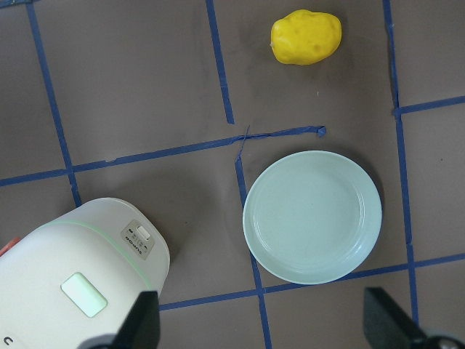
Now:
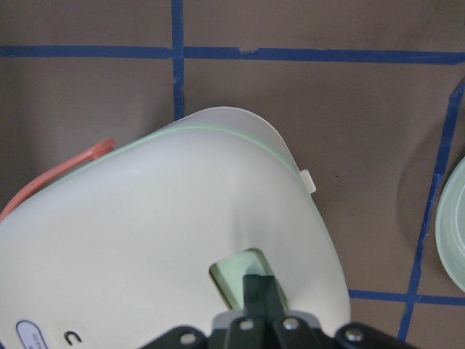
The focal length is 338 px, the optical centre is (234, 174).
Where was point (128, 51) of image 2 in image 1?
[39, 175]
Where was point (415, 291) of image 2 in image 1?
[261, 285]
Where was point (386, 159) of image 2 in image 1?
[211, 206]
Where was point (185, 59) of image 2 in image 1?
[75, 173]
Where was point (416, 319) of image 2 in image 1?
[269, 305]
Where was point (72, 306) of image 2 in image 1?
[5, 322]
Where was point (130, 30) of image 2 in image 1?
[38, 163]
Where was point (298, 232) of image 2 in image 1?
[103, 261]
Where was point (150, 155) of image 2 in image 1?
[30, 241]
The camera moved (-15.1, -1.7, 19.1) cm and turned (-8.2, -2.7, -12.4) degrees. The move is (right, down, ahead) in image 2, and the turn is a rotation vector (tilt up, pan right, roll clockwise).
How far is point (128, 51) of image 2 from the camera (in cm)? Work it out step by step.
Same point in image 1: (39, 175)
Lens distortion: small
Corrected for the turn = (39, 175) rotated by (8.2, 2.7, 12.4) degrees = (66, 87)
Parallax in x = 66 − 128 = -62 px
Pixels from centre = 66 − 234 = -168 px
Depth = (focal length × move right − pixels from centre × move ahead) / parallax = (338 × (-15.1) − (-168) × 19.1) / (-62) = (-5103.8 − (-3208.8)) / (-62) = -1895 / (-62) = 30.6 cm
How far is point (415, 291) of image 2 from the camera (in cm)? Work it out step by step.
Same point in image 1: (261, 285)
Lens distortion: small
Corrected for the turn = (261, 285) rotated by (8.2, 2.7, 12.4) degrees = (257, 239)
Parallax in x = 257 − 415 = -158 px
Pixels from centre = 257 − 234 = 23 px
Depth = (focal length × move right − pixels from centre × move ahead) / parallax = (338 × (-15.1) − 23 × 19.1) / (-158) = (-5103.8 − 439.3) / (-158) = -5543.1 / (-158) = 35.1 cm
